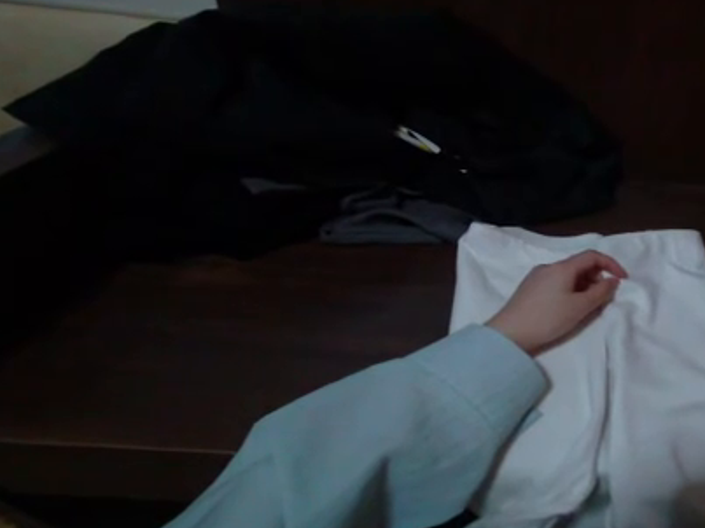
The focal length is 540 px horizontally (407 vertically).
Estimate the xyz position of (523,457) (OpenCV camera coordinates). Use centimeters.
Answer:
(9.8, 15.1, 32.3)

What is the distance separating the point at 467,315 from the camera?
42.9 centimetres

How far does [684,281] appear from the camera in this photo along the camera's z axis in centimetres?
40.9

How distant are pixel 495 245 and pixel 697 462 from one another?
0.26 metres

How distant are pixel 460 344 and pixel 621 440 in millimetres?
125

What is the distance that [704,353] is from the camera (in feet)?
1.14

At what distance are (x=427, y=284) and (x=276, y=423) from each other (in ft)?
0.79

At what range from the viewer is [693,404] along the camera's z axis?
31.6cm

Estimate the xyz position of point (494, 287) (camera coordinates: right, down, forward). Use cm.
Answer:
(11.2, 2.8, 44.6)

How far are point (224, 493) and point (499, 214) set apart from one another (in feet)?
1.14

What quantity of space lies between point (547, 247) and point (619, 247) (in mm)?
65

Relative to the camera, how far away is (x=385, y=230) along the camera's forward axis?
0.53 m

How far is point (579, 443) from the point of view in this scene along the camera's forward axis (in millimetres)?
318

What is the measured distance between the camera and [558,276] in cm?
37.6

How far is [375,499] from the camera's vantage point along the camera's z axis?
306mm

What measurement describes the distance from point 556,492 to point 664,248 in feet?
0.91

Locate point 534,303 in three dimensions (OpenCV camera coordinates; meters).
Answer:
(0.121, 0.039, 0.371)

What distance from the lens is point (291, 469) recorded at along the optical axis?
303mm
